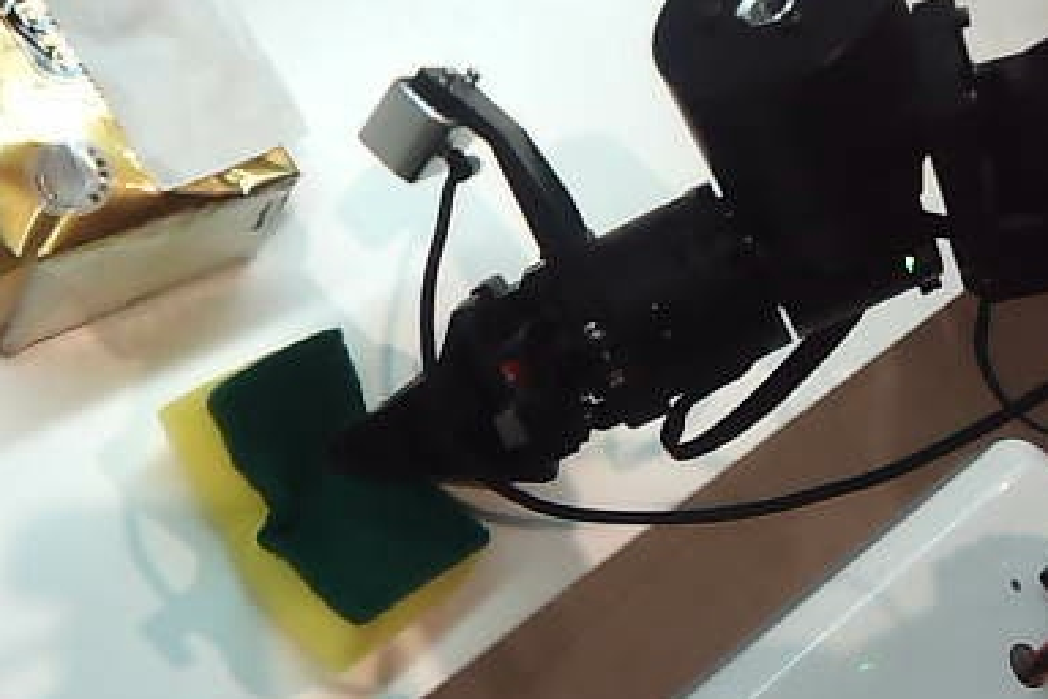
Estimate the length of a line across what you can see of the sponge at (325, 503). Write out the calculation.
True size ~ 10.4 cm
Endpoints: (229, 374), (411, 620)
Size in the image = sqrt((411 - 229)**2 + (620 - 374)**2) = 306 px
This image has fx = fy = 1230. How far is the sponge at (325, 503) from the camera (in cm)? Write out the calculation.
Depth = focal length * true size / size in the image = 1230 * 10.4 / 306 = 41.8 cm
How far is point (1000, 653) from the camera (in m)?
0.548
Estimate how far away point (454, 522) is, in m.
0.425
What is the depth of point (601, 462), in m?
0.485
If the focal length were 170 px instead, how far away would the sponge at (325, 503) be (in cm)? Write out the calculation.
Depth = focal length * true size / size in the image = 170 * 10.4 / 306 = 5.8 cm
